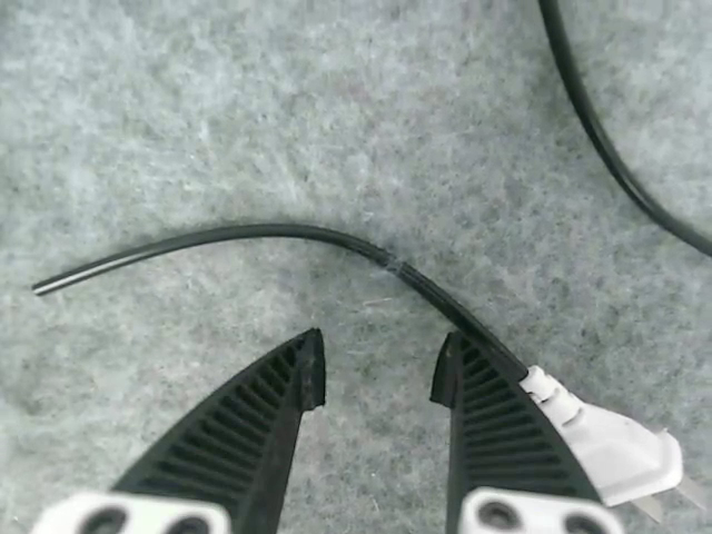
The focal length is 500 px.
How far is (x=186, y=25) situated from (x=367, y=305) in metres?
0.080

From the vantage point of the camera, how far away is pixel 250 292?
12.6cm

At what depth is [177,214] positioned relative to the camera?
123 millimetres

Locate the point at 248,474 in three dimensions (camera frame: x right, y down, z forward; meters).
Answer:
(-0.019, 0.034, 0.082)

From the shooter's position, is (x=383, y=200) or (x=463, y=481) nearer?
(x=463, y=481)

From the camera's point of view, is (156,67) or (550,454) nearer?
(550,454)

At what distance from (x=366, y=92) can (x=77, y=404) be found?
0.348 ft

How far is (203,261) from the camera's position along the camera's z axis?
0.125 metres

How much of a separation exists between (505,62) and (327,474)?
114 millimetres

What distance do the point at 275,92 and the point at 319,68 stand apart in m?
0.012

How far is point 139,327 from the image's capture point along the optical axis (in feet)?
0.412

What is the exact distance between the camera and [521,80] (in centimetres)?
12.5

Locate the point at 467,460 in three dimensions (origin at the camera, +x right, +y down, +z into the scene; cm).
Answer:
(1.8, 3.4, 8.9)

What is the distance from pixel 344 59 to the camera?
0.398ft

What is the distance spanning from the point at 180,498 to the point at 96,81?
96mm

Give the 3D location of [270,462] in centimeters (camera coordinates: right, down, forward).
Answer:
(-1.6, 3.3, 8.6)

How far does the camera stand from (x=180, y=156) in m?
0.121

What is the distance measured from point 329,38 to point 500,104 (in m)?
0.045

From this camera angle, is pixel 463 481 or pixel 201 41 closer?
pixel 463 481

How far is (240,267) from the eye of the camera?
0.125 metres

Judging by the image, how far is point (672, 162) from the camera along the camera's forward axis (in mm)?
130
